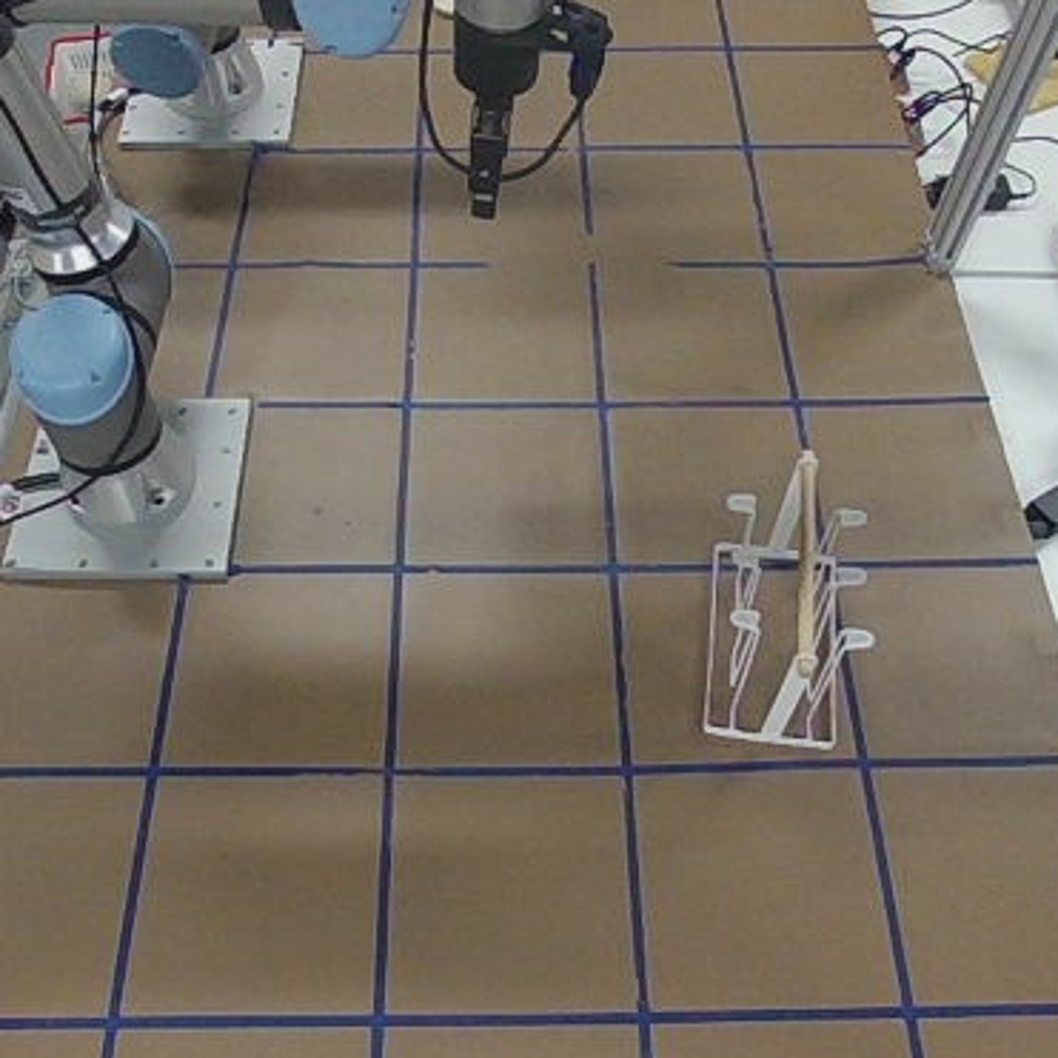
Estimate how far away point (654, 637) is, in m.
1.136
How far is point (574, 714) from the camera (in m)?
1.092
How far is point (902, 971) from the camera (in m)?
0.960
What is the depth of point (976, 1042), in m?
0.930
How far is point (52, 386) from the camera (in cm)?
101.7
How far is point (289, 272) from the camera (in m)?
1.408
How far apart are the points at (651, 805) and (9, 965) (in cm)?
62.1
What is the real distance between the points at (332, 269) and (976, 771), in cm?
100.3
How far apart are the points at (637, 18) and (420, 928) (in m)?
1.480
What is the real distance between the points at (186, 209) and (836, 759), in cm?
113.1
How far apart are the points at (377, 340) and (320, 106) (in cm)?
49.0
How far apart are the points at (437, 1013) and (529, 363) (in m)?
0.786
